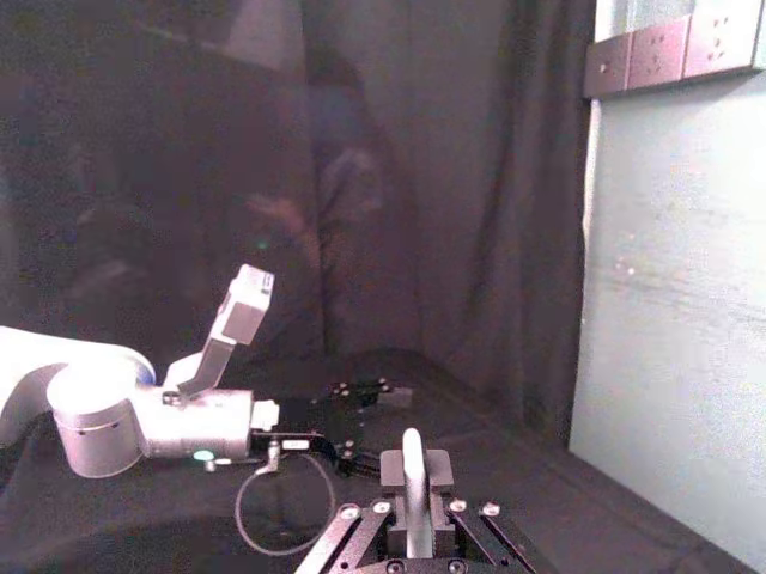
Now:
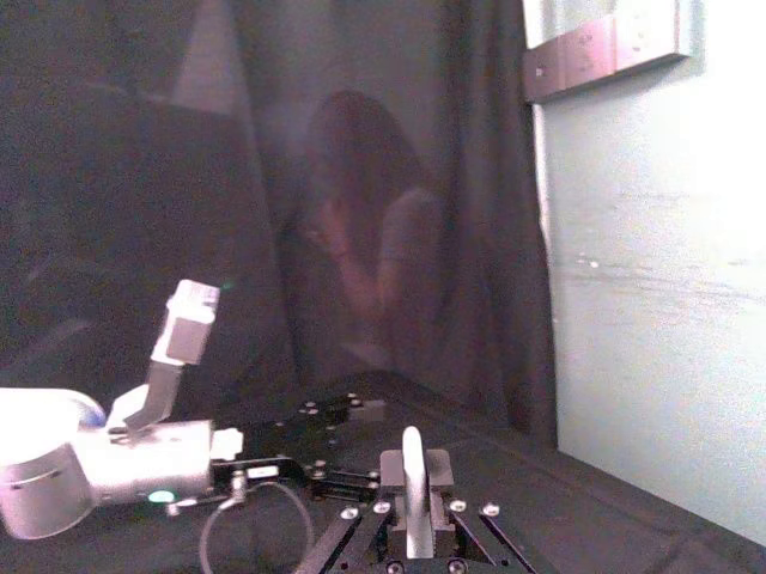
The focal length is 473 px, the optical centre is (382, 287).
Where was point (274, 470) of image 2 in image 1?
[306, 444]
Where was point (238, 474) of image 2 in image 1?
[274, 444]
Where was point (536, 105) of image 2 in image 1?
[595, 102]
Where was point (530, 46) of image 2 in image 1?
[598, 39]
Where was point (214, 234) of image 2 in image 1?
[260, 203]
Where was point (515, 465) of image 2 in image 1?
[527, 461]
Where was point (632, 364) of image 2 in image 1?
[655, 374]
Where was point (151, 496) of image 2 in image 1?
[195, 454]
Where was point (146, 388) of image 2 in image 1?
[199, 358]
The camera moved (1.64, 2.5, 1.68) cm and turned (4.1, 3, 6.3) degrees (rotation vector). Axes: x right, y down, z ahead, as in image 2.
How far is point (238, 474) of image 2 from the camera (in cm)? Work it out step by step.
In image 1: (274, 444)
Lens distortion: small
With the camera's turn undone = (274, 444) rotated by (-4.1, -3, -6.3) degrees = (265, 498)
Shift in x = 265 - 238 = 27 px
Pixels from centre = 265 - 382 = -117 px
Depth = (focal length × move right - pixels from centre × move ahead) / shift = (473 × 1.64 - (-117) × 1.68) / 27 = (775.72 - (-196.56)) / 27 = 972.28 / 27 = 36.0 cm
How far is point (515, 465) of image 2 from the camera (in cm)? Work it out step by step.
In image 1: (527, 461)
Lens distortion: small
With the camera's turn undone = (527, 461) rotated by (-4.1, -3, -6.3) degrees = (524, 481)
Shift in y = 481 - 465 = 16 px
Pixels from centre = 481 - 287 = 194 px
Depth = (focal length × move down - pixels from centre × move ahead) / shift = (473 × 2.5 - 194 × 1.68) / 16 = (1182.5 - 325.92) / 16 = 856.58 / 16 = 53.5 cm
